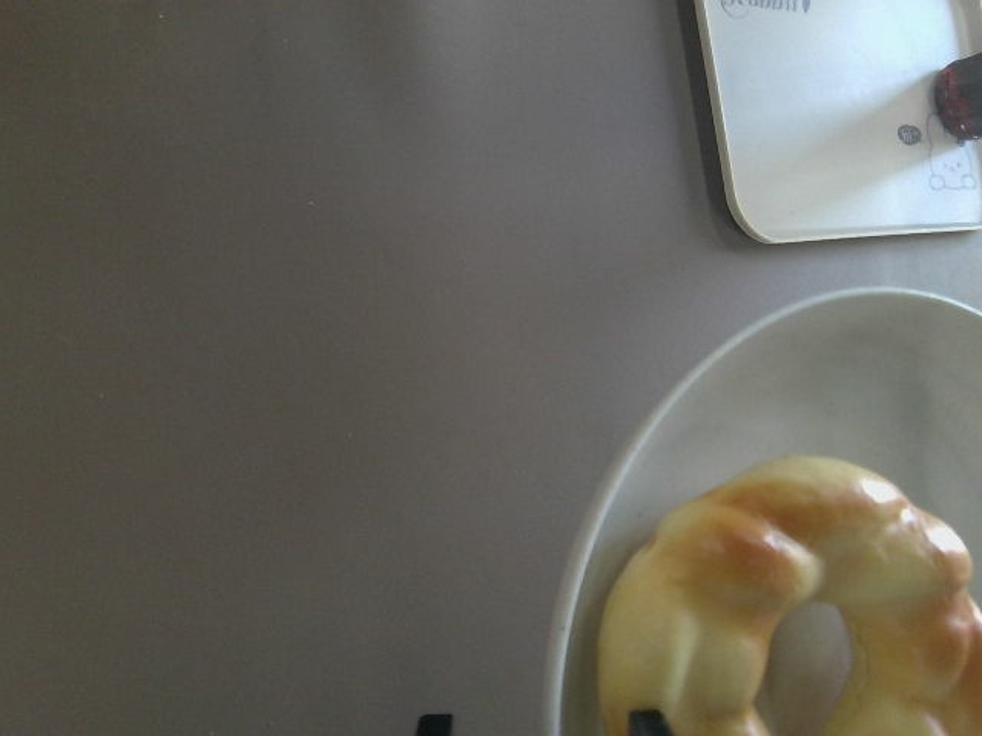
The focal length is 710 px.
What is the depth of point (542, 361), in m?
0.393
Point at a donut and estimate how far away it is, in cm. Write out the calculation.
Pixel: (803, 529)
Endpoints: (608, 596), (968, 596)
Span in pixels = 968 − 608 = 360 px
Physical span ≈ 6.8 cm
Depth = focal length × physical span / span in pixels = 710 × 6.8 / 360 = 13.4 cm
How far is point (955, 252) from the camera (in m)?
0.556
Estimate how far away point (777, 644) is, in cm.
13.9
